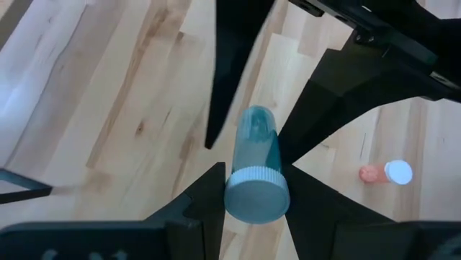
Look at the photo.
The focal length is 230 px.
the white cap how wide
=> 0.9 inches
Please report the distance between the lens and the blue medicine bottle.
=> 4.1 inches
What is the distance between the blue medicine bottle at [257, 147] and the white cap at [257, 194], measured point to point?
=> 0.9 inches
